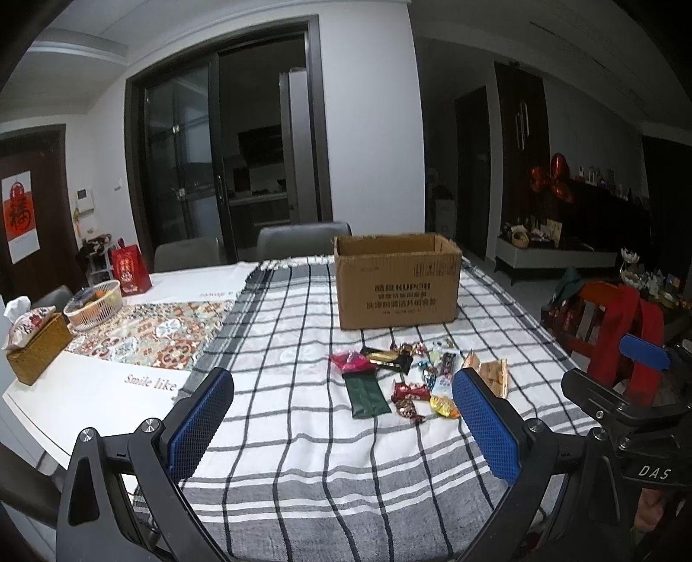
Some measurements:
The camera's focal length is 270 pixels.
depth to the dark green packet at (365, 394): 355 mm.
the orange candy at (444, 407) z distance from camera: 309 mm.
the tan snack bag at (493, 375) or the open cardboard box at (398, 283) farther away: The open cardboard box.
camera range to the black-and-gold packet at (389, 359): 415 mm.
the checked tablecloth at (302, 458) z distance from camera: 272 mm.
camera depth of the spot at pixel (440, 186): 3506 mm.
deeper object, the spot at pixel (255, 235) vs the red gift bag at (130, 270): The spot at pixel (255, 235).
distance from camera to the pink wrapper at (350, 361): 391 mm.
